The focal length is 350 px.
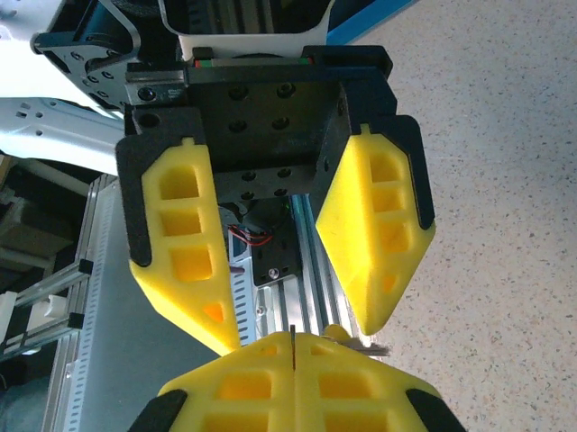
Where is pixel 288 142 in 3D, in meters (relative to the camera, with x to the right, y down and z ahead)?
(-0.001, -0.032, 0.145)

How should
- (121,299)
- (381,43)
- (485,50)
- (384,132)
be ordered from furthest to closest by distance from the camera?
(121,299)
(381,43)
(485,50)
(384,132)

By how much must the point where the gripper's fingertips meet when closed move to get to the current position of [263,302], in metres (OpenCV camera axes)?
(-0.035, 0.073, 0.365)

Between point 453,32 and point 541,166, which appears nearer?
point 541,166

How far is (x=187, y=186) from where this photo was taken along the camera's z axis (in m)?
0.111

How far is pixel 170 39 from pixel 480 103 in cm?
34.2

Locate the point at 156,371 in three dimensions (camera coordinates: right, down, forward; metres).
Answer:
(-0.198, 0.225, 0.520)

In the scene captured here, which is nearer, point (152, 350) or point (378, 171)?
point (378, 171)

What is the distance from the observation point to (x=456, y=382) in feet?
1.006

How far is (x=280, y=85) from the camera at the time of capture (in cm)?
12.0

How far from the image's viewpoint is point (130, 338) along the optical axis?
58.2cm

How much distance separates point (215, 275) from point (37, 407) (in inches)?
32.31

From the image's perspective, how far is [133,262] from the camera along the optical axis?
0.097 m

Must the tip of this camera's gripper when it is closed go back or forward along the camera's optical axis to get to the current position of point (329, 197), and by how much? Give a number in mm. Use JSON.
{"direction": "forward", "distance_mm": 50}

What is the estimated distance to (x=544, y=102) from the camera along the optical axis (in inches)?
13.94

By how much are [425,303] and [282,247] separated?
0.189 metres

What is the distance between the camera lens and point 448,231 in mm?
360

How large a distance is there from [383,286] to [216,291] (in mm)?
51

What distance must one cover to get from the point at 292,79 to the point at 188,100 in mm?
36

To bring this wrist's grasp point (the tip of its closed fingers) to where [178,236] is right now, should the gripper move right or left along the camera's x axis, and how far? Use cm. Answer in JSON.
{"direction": "left", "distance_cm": 3.6}

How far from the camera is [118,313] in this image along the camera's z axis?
628 mm

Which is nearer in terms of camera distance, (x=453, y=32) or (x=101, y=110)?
(x=101, y=110)

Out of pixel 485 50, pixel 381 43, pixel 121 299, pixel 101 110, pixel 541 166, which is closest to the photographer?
pixel 101 110

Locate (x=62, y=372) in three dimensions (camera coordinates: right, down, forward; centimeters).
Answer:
(-42.9, 28.9, 66.0)

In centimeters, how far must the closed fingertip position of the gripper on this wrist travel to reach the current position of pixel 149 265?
4.6

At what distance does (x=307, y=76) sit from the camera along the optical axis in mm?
122

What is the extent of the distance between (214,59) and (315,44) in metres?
0.039
